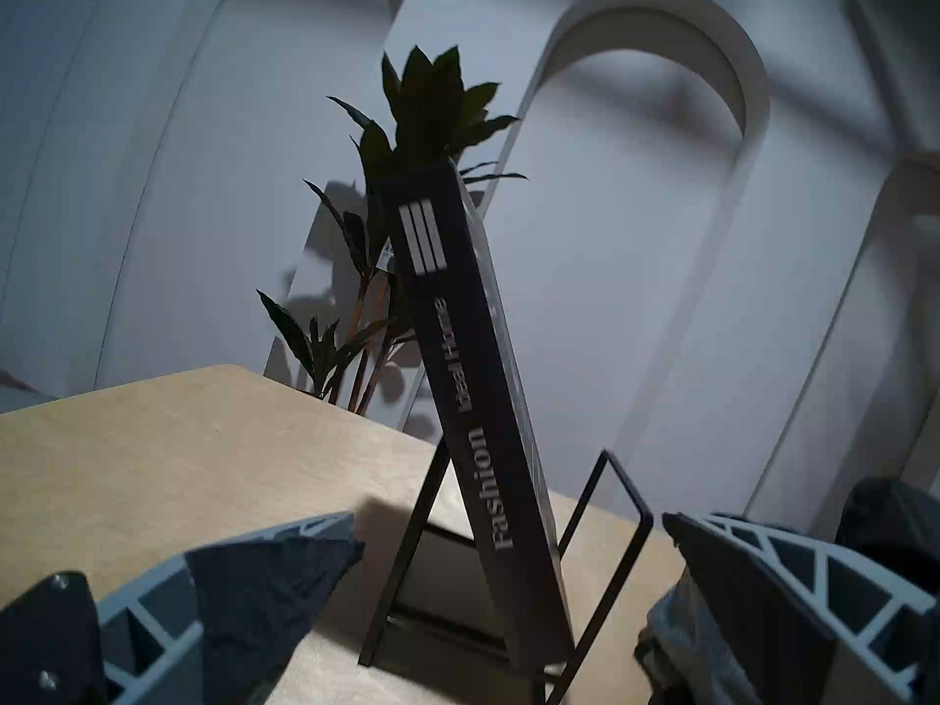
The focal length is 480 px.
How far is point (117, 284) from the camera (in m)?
1.68
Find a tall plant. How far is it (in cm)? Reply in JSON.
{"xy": [440, 117], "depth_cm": 121.3}
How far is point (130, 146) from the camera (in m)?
1.46
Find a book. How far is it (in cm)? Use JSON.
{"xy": [436, 225], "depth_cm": 20.5}
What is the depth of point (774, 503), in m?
1.93
